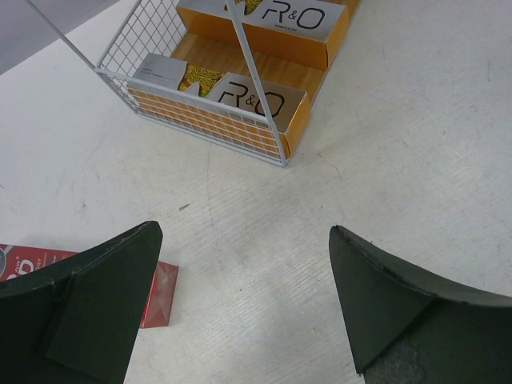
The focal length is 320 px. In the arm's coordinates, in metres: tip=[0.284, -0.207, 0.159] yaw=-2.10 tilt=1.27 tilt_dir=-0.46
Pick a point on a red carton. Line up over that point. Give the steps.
Red carton: pixel (18, 260)
Going straight down, the gripper lands at: (284, 274)
Gap right in the image ≈ -0.252 m
Gap up in the image ≈ 0.011 m
Image right, in the arm's axes = (cos(yaw), sin(yaw)) = (cos(-2.10), sin(-2.10)) = (-0.505, -0.863)
Image up, in the arm's axes = (-sin(yaw), cos(yaw)) = (0.863, -0.505)
Move = gap right * image right + gap up * image up = -0.252 * (-0.505, -0.863) + 0.011 * (0.863, -0.505) = (0.137, 0.212) m
Target = tip + move = (0.284, -0.207) + (0.137, 0.212) = (0.421, 0.005) m
Distance to move = sqrt(0.137^2 + 0.212^2) = 0.252 m
Lined up already (within 0.02 m)? 0.252 >= 0.02, so no
